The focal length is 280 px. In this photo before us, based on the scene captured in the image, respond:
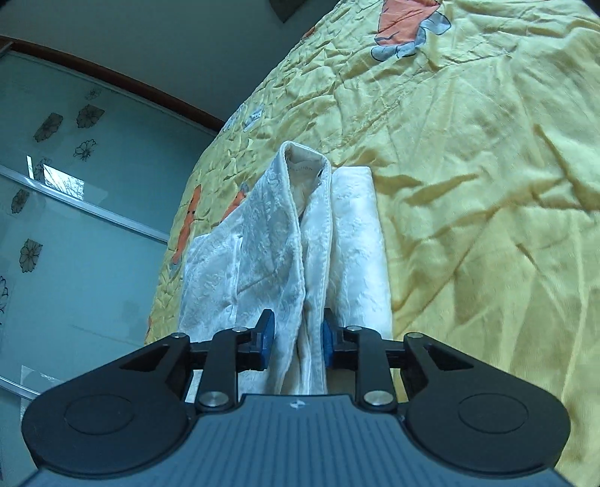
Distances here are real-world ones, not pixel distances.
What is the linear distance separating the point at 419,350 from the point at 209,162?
0.686 m

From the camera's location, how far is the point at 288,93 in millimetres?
386

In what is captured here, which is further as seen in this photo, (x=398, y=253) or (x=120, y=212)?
(x=120, y=212)

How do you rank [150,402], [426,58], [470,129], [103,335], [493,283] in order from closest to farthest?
[150,402] < [493,283] < [470,129] < [426,58] < [103,335]

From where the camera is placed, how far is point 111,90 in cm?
112.7

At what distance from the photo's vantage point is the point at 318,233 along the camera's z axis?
0.154 meters

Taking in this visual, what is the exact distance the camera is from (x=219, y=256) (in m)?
0.270

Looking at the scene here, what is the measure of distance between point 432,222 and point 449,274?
0.099ft

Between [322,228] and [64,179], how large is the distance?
4.108 feet

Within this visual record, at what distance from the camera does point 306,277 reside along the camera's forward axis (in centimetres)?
14.3

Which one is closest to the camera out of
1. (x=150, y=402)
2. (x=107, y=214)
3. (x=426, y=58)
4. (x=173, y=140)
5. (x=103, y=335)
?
(x=150, y=402)

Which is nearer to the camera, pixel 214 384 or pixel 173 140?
pixel 214 384

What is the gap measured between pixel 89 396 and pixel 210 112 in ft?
5.555

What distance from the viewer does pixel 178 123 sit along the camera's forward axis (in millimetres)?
1369

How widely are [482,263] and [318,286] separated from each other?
80mm

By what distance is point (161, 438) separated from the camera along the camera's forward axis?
0.133ft

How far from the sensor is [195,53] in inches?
43.30

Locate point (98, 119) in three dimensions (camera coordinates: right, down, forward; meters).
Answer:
(-0.990, -0.656, 1.040)

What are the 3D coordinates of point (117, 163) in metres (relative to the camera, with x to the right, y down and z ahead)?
(-0.815, -0.397, 1.056)

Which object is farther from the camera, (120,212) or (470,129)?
(120,212)

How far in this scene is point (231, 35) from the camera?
1.030 metres

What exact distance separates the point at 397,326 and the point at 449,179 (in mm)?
84

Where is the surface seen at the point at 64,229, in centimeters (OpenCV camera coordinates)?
(-87.7, -7.8, 79.7)
